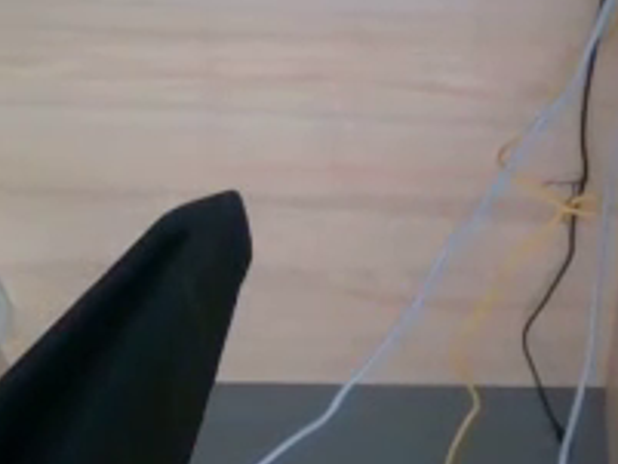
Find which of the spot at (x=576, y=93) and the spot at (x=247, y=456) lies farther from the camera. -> The spot at (x=247, y=456).
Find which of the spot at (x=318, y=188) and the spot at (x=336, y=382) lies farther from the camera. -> The spot at (x=336, y=382).
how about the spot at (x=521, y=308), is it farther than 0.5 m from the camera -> Yes.
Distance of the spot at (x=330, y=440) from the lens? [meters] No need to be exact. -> 1.10 m.
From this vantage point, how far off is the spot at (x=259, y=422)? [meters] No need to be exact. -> 1.13 m.
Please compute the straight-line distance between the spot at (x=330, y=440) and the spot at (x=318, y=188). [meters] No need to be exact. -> 0.30 m.
